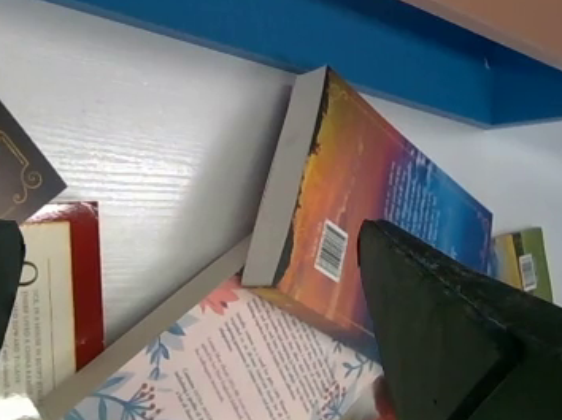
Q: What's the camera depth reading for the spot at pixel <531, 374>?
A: The spot at pixel <531, 374> lies at roughly 0.077 meters from the camera.
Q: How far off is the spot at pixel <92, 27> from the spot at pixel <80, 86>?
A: A string stretched from the spot at pixel <80, 86> to the spot at pixel <92, 27> would measure 0.035 meters.
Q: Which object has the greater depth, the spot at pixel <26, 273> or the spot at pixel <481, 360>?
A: Of the spot at pixel <26, 273> and the spot at pixel <481, 360>, the more remote from the camera is the spot at pixel <26, 273>.
